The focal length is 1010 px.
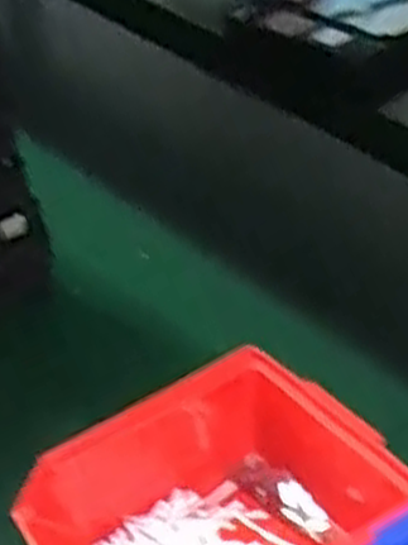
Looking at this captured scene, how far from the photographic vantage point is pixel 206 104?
3.103ft

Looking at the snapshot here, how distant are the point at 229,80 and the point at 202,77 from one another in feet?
0.083

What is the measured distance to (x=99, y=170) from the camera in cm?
97.5

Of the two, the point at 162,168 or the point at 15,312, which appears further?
the point at 162,168

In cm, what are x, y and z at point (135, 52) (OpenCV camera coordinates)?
(-5.8, -19.1, 92.8)

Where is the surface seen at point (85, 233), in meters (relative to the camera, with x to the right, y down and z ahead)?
(-0.069, -0.022, 0.604)

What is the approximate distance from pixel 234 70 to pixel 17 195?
0.402 m

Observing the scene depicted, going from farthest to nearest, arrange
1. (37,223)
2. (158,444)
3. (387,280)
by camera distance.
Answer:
(387,280) → (37,223) → (158,444)

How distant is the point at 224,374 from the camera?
1.496 ft

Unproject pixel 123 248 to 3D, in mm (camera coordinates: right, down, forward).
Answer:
(-48, -14, 624)

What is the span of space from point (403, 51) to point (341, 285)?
0.224 m

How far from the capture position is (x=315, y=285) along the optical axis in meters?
0.819

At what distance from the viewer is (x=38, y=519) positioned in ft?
1.403

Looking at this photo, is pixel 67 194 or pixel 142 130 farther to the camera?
pixel 142 130

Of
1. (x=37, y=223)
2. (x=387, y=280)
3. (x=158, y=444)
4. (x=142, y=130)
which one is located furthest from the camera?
(x=142, y=130)

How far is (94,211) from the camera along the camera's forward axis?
61.3cm

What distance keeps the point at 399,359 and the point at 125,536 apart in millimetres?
381

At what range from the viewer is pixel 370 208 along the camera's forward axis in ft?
2.579

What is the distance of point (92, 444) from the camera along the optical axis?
0.429 metres

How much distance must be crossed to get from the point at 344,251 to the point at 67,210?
11.06 inches

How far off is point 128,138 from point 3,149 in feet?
1.354

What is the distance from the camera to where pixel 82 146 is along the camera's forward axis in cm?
96.3
